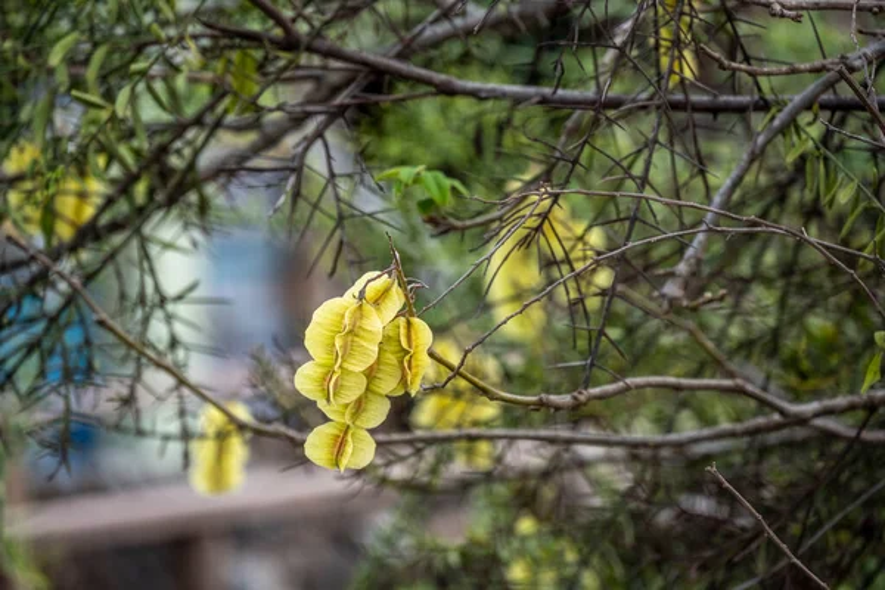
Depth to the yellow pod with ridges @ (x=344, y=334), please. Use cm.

82.0 cm

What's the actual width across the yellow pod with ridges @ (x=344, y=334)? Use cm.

4.0 cm

